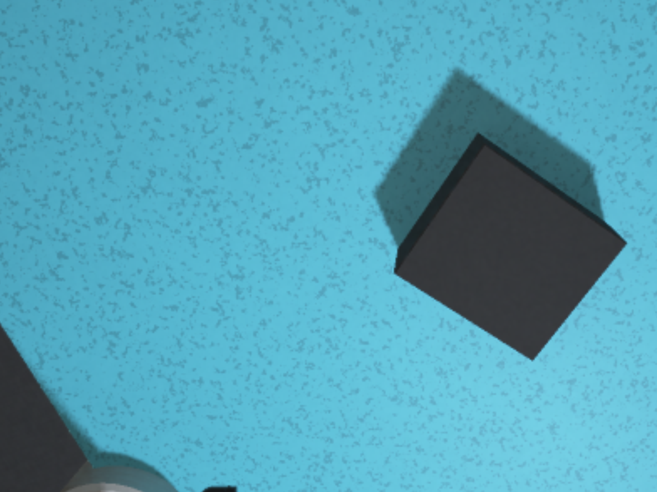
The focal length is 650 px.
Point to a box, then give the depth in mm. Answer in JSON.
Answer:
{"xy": [506, 248], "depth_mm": 303}

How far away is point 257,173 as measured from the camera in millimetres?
356

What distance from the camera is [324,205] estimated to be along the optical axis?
0.36 m

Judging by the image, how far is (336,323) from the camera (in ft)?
1.23

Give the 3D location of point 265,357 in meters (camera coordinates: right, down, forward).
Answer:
(-0.035, 0.065, 0.387)

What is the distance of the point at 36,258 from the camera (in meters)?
0.39

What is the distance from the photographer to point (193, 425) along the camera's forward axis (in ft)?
1.33

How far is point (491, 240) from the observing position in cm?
30.3

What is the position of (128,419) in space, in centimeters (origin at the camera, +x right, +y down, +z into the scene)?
(-11.8, 10.5, 41.2)

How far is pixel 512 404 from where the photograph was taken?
0.37 metres

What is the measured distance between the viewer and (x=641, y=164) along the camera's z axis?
32.3 cm
